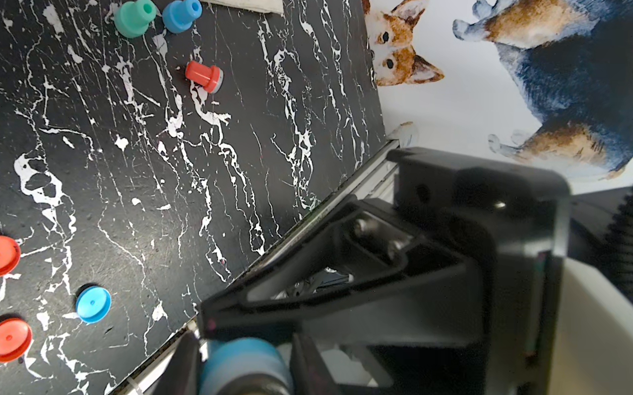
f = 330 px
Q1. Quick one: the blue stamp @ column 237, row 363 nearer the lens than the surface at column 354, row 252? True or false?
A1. true

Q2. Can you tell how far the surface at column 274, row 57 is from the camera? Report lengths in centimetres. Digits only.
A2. 41.2

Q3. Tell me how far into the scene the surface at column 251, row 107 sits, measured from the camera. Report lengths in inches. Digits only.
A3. 15.1

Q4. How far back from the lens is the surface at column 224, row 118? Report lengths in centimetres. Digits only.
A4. 35.1

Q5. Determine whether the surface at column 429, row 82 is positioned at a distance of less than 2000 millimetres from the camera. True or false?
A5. true

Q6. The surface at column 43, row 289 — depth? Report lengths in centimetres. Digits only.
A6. 22.3

